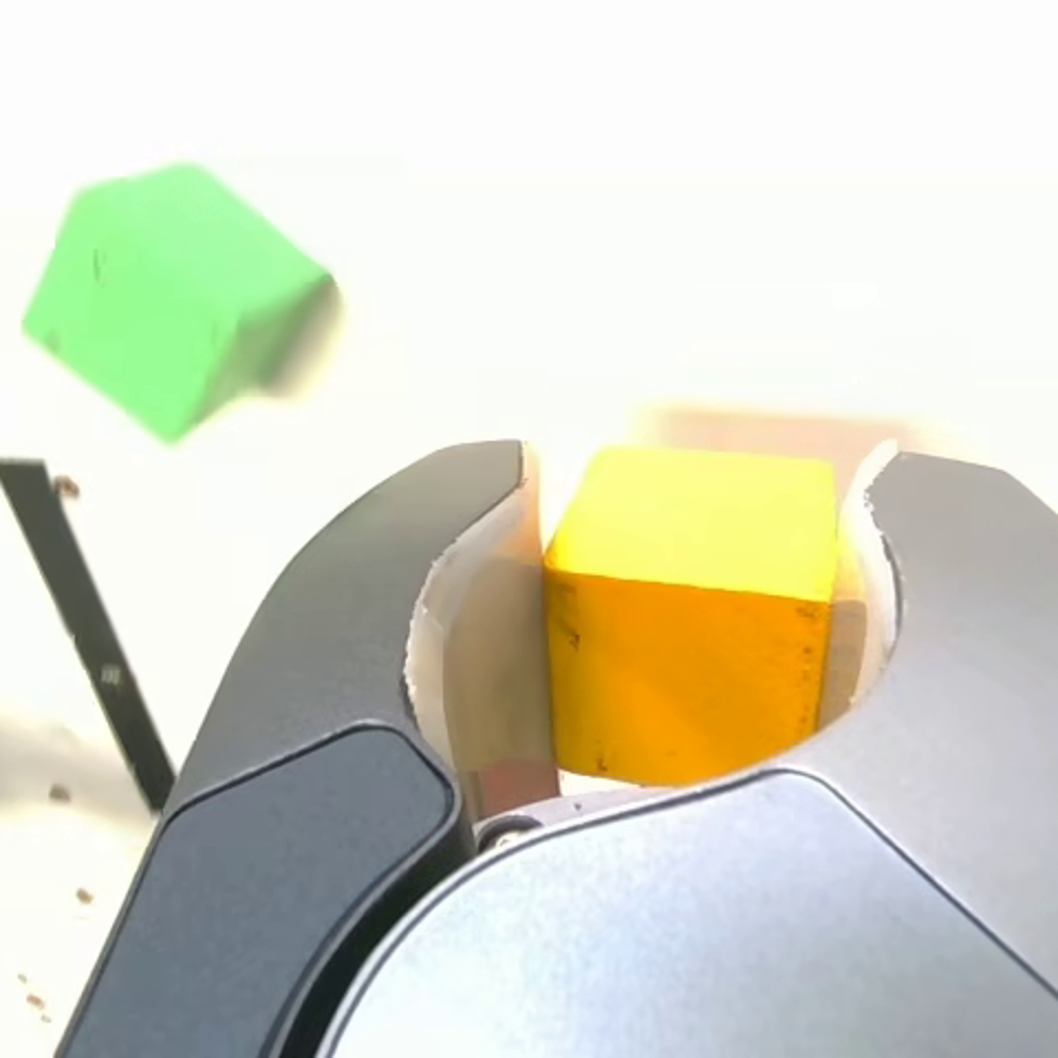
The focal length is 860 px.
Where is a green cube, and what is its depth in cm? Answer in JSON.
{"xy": [170, 292], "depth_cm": 16.4}
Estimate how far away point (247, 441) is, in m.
0.23
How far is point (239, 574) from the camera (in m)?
0.25
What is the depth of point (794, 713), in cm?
11.6
